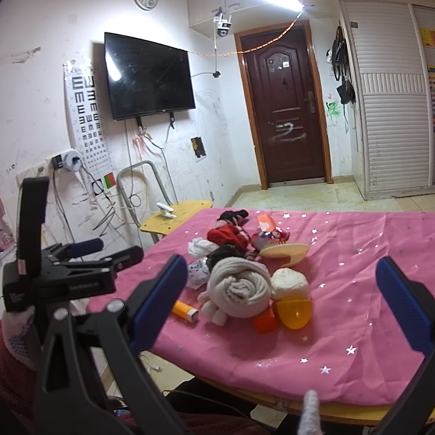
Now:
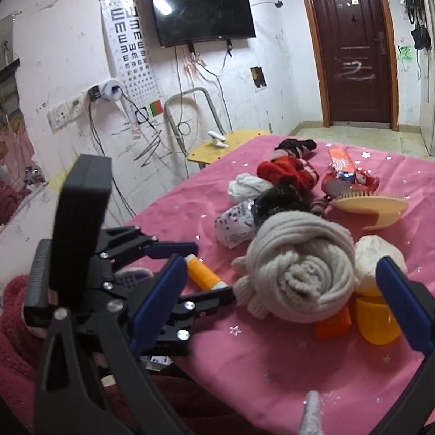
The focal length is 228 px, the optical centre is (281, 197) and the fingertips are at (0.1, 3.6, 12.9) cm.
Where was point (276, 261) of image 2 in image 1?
[223, 281]
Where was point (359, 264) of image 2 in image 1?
[273, 283]
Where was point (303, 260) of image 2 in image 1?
[238, 281]
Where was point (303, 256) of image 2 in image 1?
[238, 279]
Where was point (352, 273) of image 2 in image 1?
[267, 286]
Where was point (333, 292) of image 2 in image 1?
[256, 295]
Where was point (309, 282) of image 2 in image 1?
[242, 289]
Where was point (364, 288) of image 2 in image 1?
[278, 296]
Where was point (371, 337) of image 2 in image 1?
[290, 324]
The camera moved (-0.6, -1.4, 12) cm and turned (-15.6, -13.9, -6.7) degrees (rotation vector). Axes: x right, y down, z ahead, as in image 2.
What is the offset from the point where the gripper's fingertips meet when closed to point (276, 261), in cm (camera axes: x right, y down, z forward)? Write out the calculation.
In image 1: (223, 281)
Lens distortion: too large to triangulate
Depth ~ 11.4 cm
Right of the camera = (x - centre x) * depth / focal length = (276 - 281) * 11.4 / 228 = -0.2 cm
Down from the camera = (y - centre y) * depth / focal length = (261 - 197) * 11.4 / 228 = 3.2 cm
Offset = (right, down, depth) - fingertips = (-0.2, 3.2, 11.4) - (0.1, 3.6, 12.9) = (-0.3, -0.4, -1.5) cm
Between the fingers? yes
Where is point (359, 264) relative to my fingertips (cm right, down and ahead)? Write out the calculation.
In image 1: (273, 283)
Lens distortion: small
With the camera's turn undone = (273, 283) rotated by (15.6, 13.9, 6.7) degrees = (322, 220)
Disparity in y = 220 - 264 = -44 px
Pixels from centre = 220 - 197 = 23 px
Depth = (focal length * move down - pixels from centre * move ahead) / disparity = (228 * (-1.4) - 23 * 12) / (-44) = (-319.2 - 276) / (-44) = -595.2 / (-44) = 13.5 cm
Right of the camera ~ 5.0 cm
Down from the camera ~ 4.3 cm
Offset = (right, down, depth) - fingertips = (5.0, 4.3, 13.5) - (0.1, 3.6, 12.9) = (4.9, 0.7, 0.6) cm
Between the fingers? maybe
